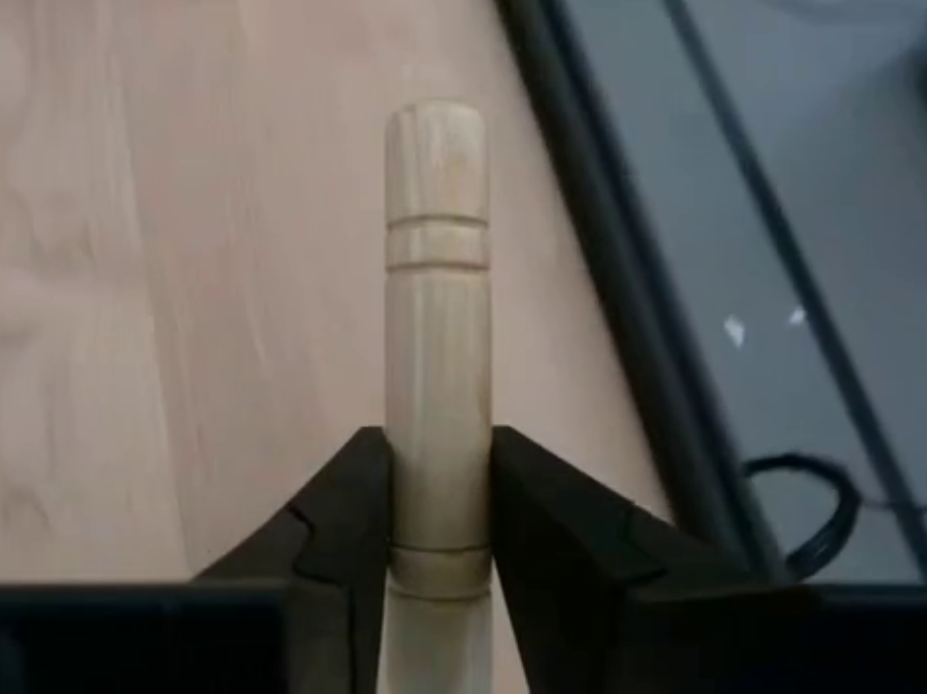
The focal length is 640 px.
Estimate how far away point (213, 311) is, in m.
0.207
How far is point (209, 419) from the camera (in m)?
0.196
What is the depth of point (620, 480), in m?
0.218
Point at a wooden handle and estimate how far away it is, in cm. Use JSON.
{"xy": [437, 502], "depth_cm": 9.2}
